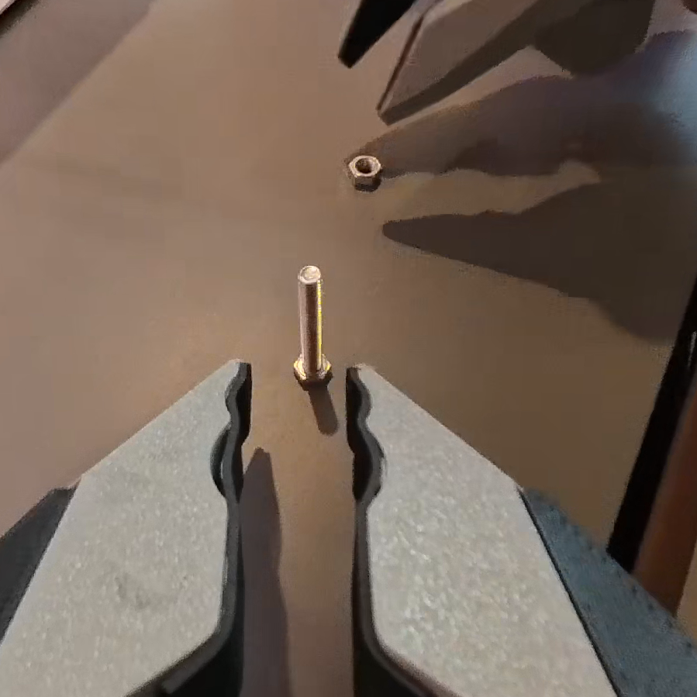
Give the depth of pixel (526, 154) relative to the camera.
Pixel (526, 154) sits about 23.5 cm away.

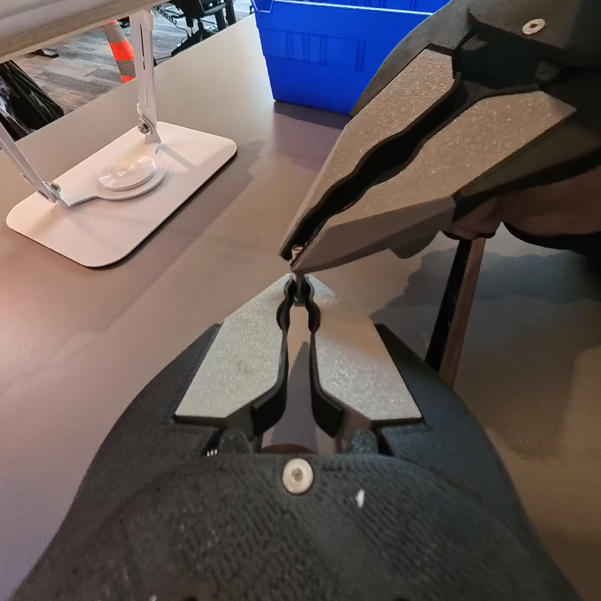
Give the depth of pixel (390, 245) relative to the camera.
Pixel (390, 245) sits about 9.9 cm away.

